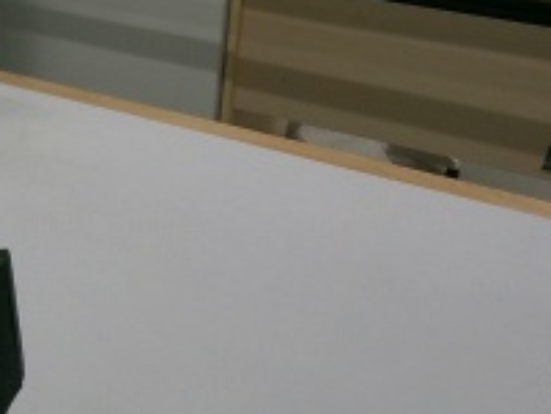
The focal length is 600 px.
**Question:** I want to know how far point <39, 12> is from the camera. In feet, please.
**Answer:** The depth is 5.5 ft.

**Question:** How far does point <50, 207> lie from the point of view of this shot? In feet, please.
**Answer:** Depth: 1.1 ft.

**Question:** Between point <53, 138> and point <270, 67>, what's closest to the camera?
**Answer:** That would be point <53, 138>.

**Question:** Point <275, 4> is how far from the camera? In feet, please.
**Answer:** Roughly 4.9 ft from the viewpoint.

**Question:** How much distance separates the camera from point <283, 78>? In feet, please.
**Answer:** I'd say 5.1 ft.

